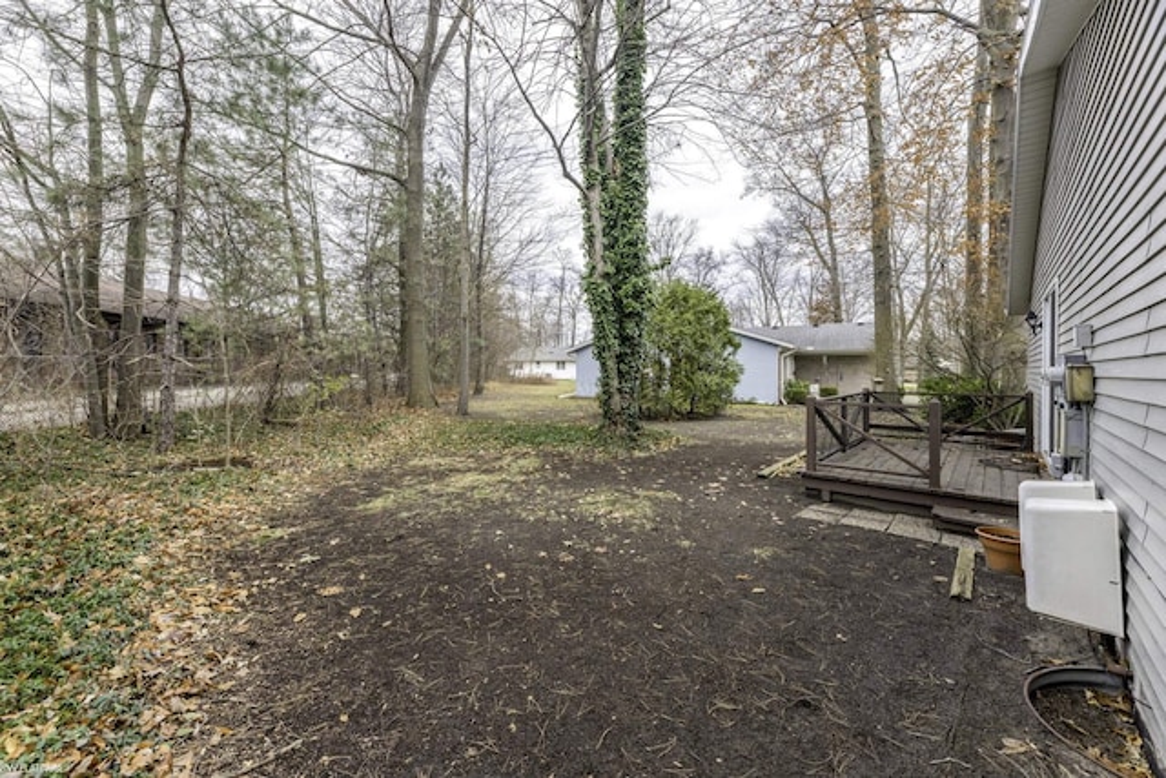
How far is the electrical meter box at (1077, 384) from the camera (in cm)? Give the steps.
Edge pixels: (1079, 364), (1079, 404)
Physical size ≈ 26.6 cm
Size in pixels = 404 - 364 = 40 px
Focal length ≈ 500 px
Depth = focal length * physical size / size in pixels = 500 * 26.6 / 40 = 332.5 cm
